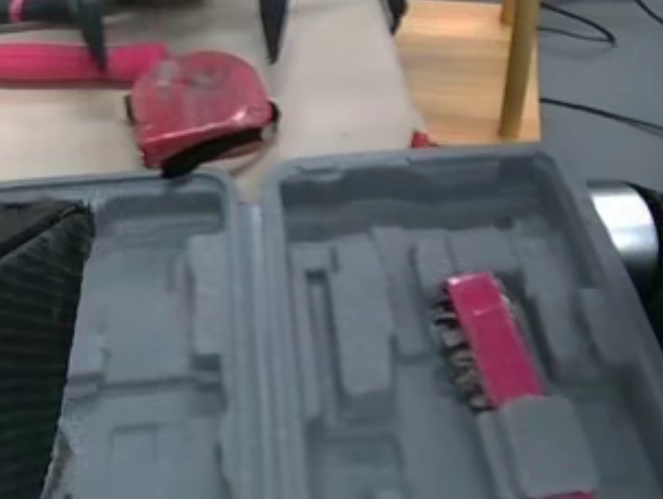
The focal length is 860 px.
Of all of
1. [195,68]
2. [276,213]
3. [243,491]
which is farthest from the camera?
[195,68]

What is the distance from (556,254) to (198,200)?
0.133 metres

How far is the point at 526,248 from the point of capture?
0.314 metres

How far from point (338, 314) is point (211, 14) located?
0.673ft

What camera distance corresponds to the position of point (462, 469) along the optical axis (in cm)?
26.0

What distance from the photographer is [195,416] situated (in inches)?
10.62

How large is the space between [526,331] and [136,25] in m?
0.252

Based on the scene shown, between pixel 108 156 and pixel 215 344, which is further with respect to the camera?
pixel 108 156

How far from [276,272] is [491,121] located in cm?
81.3

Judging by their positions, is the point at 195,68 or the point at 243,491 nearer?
the point at 243,491

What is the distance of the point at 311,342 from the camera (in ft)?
0.933

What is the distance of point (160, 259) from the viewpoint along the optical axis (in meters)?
0.310

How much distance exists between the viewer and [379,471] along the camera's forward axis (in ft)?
0.849

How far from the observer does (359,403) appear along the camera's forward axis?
27.1 centimetres

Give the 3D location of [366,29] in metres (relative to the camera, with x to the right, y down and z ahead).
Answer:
(0.018, -0.108, 0.417)

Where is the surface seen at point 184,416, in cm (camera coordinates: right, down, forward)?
(-4.4, 5.1, 27.0)

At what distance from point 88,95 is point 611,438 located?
26.0 cm

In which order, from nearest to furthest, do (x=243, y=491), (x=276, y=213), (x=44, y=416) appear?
(x=44, y=416)
(x=243, y=491)
(x=276, y=213)

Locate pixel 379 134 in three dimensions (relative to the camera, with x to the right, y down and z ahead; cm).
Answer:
(2.1, -4.9, 36.4)

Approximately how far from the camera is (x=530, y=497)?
0.820 feet

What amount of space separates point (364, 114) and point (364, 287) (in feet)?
0.332

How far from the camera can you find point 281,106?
37.8 centimetres

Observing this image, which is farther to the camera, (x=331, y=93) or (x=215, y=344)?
(x=331, y=93)
